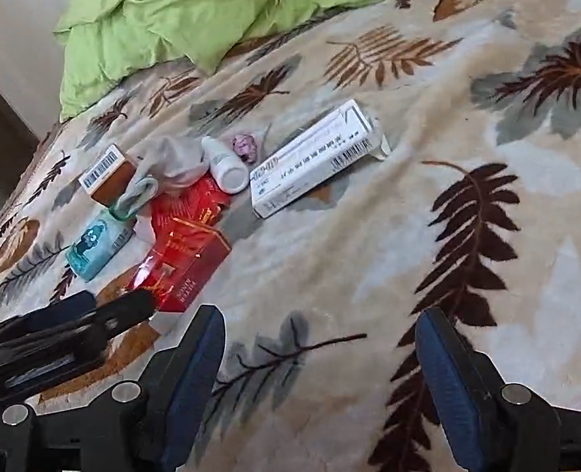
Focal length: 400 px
farther one between the surface at (434,440) and the surface at (7,33)	The surface at (7,33)
distance from camera to the surface at (254,390)	217 millimetres
the surface at (488,316) distance from lens	181 millimetres
the surface at (495,350) vs the surface at (231,359) nearer	The surface at (495,350)
